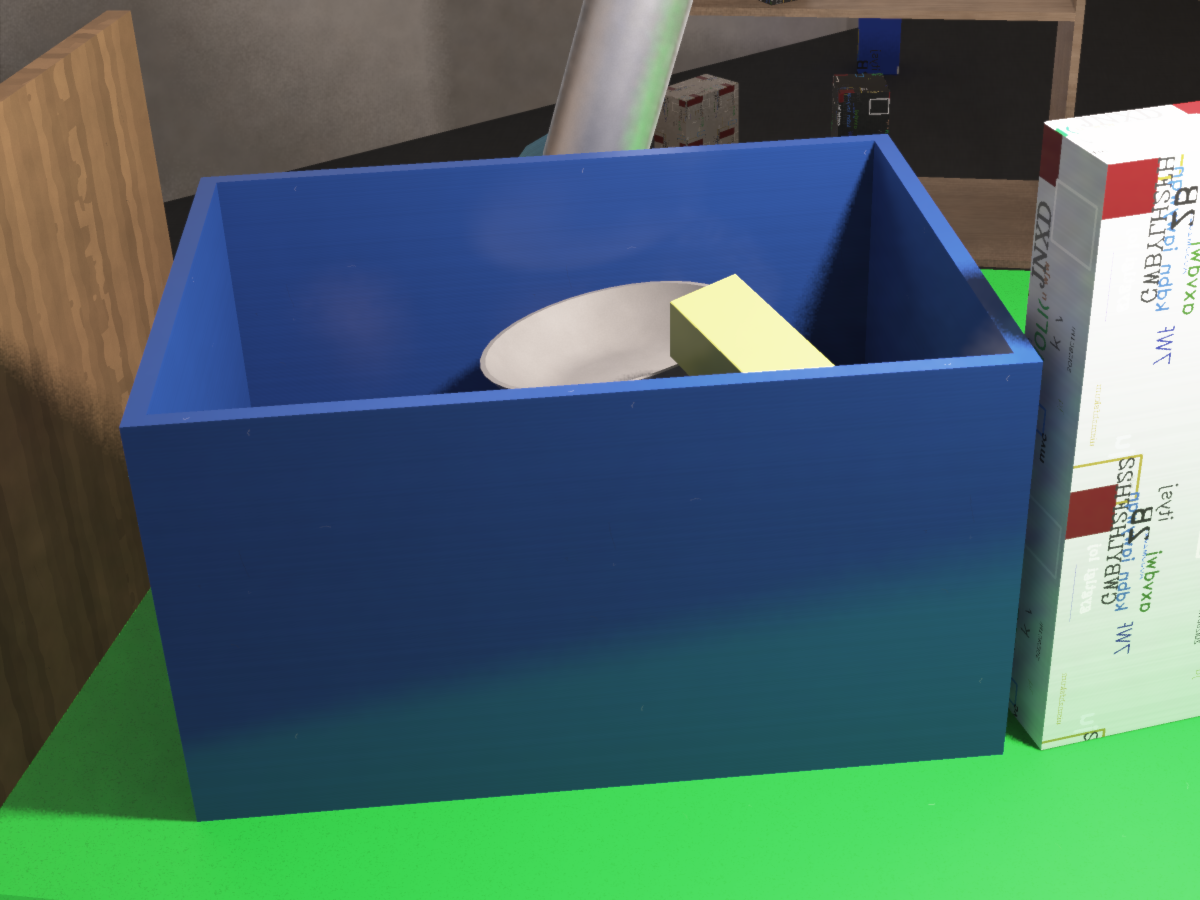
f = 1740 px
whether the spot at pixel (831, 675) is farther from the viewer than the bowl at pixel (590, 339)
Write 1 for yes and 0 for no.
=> 0
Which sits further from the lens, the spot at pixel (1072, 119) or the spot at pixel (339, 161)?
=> spot at pixel (339, 161)
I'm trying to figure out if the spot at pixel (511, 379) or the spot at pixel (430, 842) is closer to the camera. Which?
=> spot at pixel (430, 842)
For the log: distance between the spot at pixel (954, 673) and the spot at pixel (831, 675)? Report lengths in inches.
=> 2.4
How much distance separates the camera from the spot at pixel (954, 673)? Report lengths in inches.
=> 33.1
